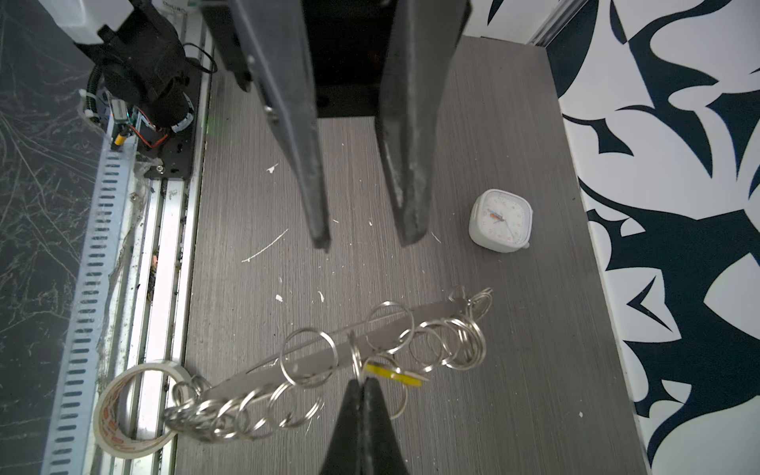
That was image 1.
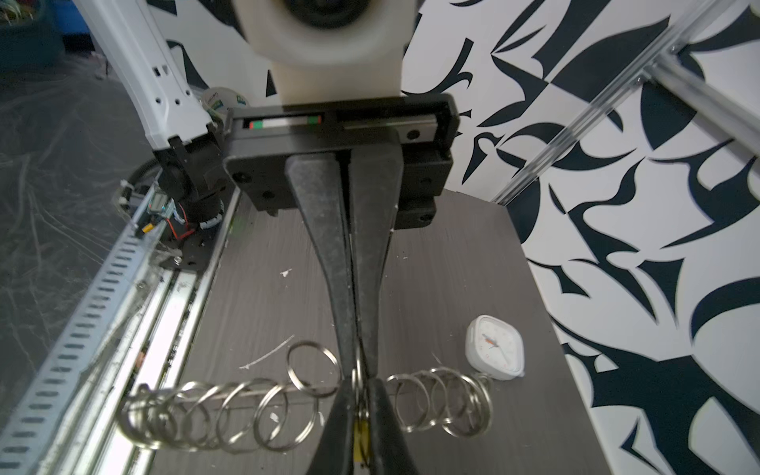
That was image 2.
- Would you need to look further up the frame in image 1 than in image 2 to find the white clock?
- yes
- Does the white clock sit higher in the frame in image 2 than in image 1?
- no
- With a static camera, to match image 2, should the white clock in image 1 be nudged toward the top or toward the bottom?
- toward the bottom
